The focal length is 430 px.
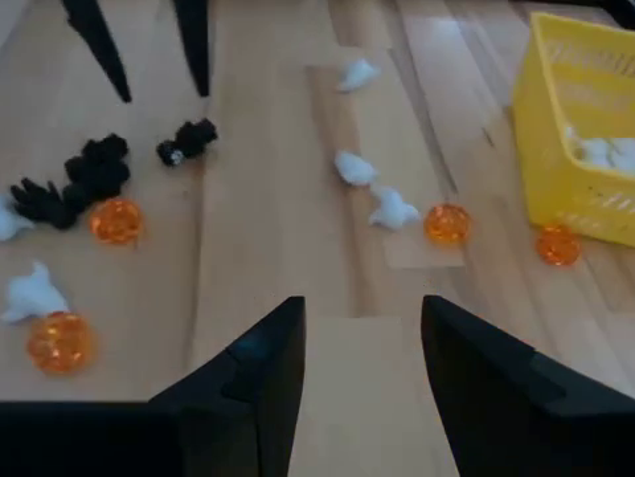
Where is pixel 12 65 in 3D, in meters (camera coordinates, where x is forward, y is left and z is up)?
(0.275, 0.196, 0.111)

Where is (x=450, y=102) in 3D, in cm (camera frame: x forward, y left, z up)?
(30.7, -9.5, 9.7)

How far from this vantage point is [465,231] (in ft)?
0.726

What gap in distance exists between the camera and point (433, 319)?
0.308 feet

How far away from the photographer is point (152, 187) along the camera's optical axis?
0.229m

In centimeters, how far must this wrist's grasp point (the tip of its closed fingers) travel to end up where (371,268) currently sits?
10.6

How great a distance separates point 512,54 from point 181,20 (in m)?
0.294

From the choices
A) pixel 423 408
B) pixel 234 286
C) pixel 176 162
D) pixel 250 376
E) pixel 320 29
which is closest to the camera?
pixel 250 376

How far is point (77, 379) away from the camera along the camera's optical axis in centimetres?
16.7

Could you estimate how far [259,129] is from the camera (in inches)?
10.50

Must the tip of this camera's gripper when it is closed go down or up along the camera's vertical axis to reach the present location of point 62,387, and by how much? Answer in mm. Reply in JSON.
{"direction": "down", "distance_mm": 38}

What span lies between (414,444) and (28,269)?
0.597 feet

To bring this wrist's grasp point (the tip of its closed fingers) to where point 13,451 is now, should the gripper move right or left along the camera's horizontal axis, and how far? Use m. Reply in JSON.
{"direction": "left", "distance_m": 0.038}

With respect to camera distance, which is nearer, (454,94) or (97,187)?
(97,187)

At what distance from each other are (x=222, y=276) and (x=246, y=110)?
12.4cm

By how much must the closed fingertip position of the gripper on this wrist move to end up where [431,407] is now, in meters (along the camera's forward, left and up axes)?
(0.067, -0.035, -0.051)

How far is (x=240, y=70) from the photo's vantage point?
30.0cm

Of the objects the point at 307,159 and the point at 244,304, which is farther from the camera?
the point at 307,159

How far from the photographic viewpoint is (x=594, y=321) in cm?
21.1

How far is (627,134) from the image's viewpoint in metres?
0.302

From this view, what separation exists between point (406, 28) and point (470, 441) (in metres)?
0.361

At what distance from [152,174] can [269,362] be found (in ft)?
0.629

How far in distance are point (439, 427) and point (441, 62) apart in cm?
27.6

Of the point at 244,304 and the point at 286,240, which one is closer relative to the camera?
the point at 244,304

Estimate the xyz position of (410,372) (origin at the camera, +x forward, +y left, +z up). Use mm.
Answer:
(184, -40, -58)

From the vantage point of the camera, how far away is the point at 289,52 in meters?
0.321

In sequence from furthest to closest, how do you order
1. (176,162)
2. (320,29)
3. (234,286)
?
(320,29) > (176,162) > (234,286)
